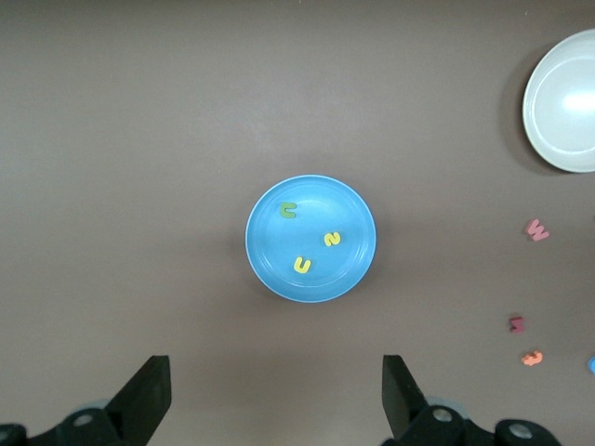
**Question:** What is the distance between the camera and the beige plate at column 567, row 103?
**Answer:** about 53.1 cm

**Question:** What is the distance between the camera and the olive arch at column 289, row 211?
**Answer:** about 55.5 cm

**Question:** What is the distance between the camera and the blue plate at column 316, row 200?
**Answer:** about 55.4 cm

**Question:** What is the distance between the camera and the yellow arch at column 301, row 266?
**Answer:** about 56.8 cm

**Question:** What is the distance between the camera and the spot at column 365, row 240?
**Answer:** about 55.4 cm

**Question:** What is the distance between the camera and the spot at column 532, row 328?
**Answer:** about 59.8 cm

